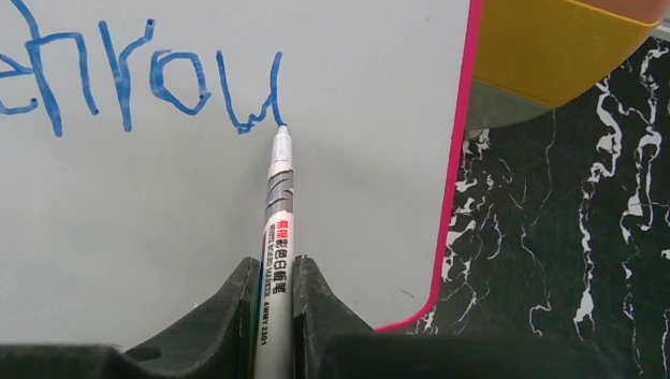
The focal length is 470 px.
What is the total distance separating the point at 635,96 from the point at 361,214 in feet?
1.196

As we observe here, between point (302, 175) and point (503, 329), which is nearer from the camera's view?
point (302, 175)

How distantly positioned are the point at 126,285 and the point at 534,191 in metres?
0.338

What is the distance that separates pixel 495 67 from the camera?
305 mm

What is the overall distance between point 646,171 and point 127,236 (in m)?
0.448

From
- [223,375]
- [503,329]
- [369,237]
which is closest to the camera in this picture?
[223,375]

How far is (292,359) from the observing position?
108 millimetres

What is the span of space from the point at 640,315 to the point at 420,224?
24.7cm

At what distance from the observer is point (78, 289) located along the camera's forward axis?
0.231 meters

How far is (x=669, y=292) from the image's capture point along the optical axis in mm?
404

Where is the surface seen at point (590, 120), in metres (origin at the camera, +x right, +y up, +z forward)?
(0.237, 0.063, 0.454)

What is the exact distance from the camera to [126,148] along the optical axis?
0.198 m

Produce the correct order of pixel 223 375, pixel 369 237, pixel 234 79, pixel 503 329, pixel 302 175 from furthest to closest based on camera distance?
pixel 503 329 → pixel 369 237 → pixel 302 175 → pixel 234 79 → pixel 223 375

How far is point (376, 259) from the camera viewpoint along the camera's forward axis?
279mm

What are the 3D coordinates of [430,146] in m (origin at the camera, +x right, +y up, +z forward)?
(0.048, 0.021, 0.242)

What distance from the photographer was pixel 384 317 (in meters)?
0.312

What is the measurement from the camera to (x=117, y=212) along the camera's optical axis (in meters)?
0.214

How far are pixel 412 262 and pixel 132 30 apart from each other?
200mm

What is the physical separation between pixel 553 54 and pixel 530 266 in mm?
180

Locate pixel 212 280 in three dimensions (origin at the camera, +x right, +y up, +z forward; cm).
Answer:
(-6.9, -5.1, 25.4)

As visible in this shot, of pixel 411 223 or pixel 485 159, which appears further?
pixel 485 159

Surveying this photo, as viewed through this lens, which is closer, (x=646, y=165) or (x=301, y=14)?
(x=301, y=14)

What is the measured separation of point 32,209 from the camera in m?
0.200
